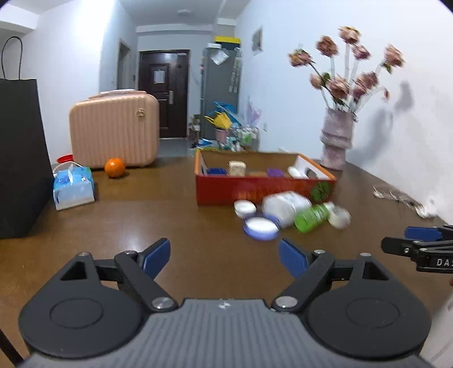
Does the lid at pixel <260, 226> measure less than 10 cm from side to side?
Yes

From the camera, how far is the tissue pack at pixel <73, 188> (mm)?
379 mm

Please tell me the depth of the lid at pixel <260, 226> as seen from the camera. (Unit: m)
0.367 m

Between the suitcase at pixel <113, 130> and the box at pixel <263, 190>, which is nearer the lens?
The box

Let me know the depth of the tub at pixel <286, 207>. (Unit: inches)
14.8 in

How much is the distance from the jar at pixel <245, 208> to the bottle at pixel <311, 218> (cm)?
13.0 cm

